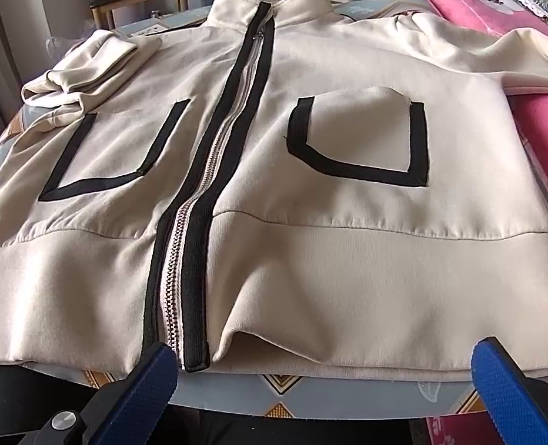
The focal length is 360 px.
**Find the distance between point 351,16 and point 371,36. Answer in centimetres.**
15.1 centimetres.

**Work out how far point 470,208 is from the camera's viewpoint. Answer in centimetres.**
22.5 centimetres.

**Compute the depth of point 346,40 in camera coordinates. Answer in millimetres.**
416 millimetres.

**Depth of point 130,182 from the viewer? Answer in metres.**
0.251 metres.

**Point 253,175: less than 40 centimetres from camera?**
Yes.

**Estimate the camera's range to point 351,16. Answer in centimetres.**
53.4 centimetres.

